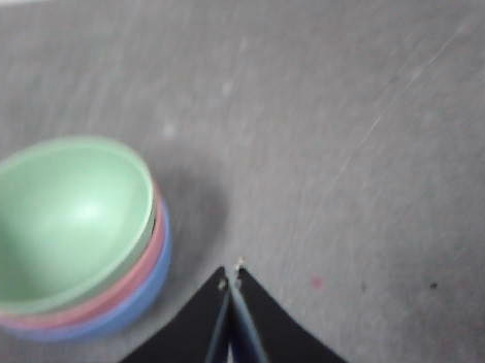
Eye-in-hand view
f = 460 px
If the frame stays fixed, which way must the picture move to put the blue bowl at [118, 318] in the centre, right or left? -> right
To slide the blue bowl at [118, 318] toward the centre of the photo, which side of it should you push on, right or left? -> left
